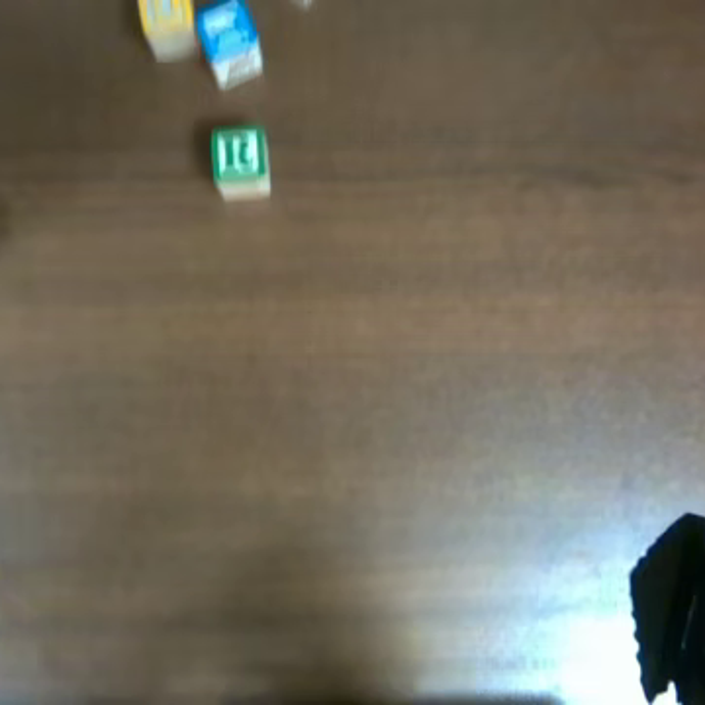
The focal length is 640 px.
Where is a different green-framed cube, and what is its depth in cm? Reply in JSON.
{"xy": [237, 143], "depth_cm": 36.4}
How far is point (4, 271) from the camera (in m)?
0.401
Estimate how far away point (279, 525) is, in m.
0.379
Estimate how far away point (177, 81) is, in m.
0.402
